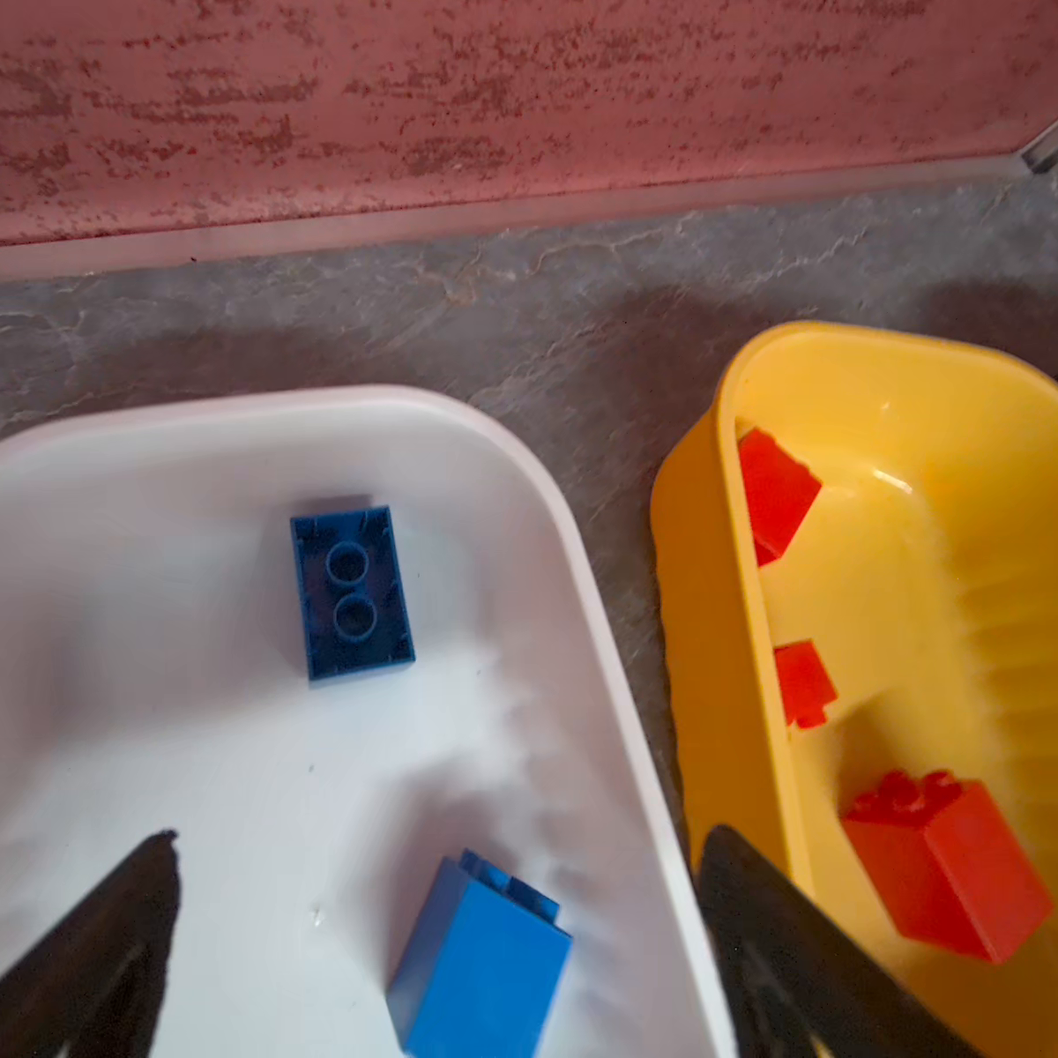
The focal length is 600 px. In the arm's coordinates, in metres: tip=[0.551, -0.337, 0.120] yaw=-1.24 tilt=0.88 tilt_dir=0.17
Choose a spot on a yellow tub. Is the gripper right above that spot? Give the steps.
Yellow tub: at (972, 575)
Where the gripper would land: (372, 834)
Gap right in the image ≈ 0.243 m
Gap up in the image ≈ 0.087 m
Image right, in the arm's axes = (cos(yaw), sin(yaw)) = (cos(-1.24), sin(-1.24)) = (0.325, -0.946)
Image up, in the arm's axes = (-sin(yaw), cos(yaw)) = (0.946, 0.325)
Move = gap right * image right + gap up * image up = 0.243 * (0.325, -0.946) + 0.087 * (0.946, 0.325) = (0.161, -0.202) m
New position = tip + move = (0.551, -0.337) + (0.161, -0.202) = (0.712, -0.539) m
Length of the move = sqrt(0.161^2 + (-0.202)^2) = 0.258 m
Lined up (within 0.02 m)? 0.258 >= 0.02, so no
